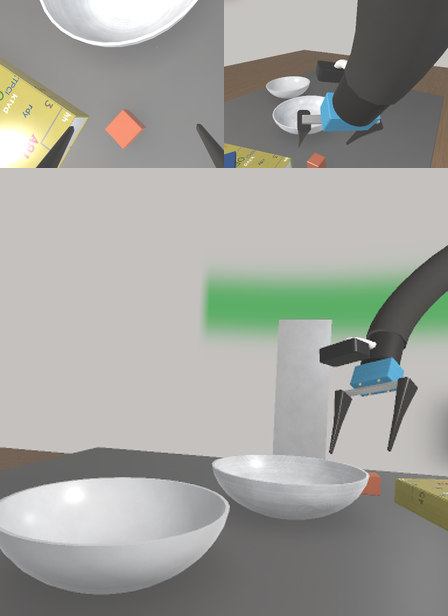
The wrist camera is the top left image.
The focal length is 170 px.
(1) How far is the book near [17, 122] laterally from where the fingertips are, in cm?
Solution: 13.0 cm to the left.
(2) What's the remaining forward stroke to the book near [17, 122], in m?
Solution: 0.045 m.
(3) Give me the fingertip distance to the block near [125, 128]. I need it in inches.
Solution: 1.3 in.
